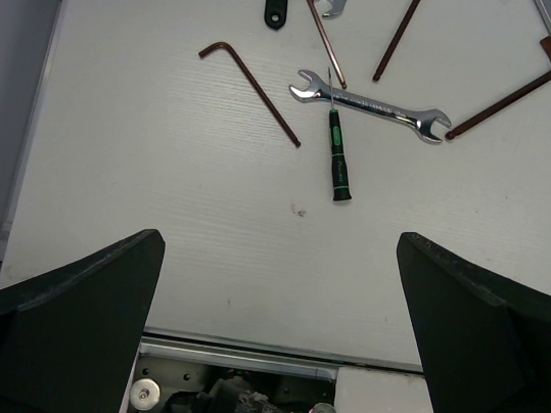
Toward which side of the frame must the screwdriver located at column 340, row 172 be moved to get to the brown hex key located at column 215, row 46? Say left or right.
=> Left
quick one: in the image, would the brown hex key located at column 215, row 46 go down or up to get to the screwdriver located at column 340, row 172?
=> Down
